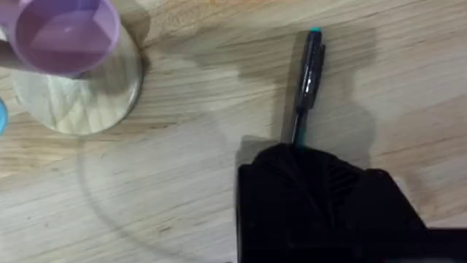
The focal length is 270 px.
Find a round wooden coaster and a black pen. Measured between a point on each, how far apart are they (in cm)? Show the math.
Round wooden coaster: at (80, 105), depth ≈ 20.4 cm
Black pen: at (315, 48), depth ≈ 19.9 cm
Gap in the image plane ≈ 18.4 cm
Depth gap = 20.4 − 19.9 = 0.5 cm
Total distance = √(gap in the image plane² + depth gap²) = √(18.4² + 0.5²) = 18.4 cm
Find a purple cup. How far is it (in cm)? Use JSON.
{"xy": [62, 32], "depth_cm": 16.4}
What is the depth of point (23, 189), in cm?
22.4
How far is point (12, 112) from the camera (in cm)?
21.5
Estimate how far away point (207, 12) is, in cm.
20.1
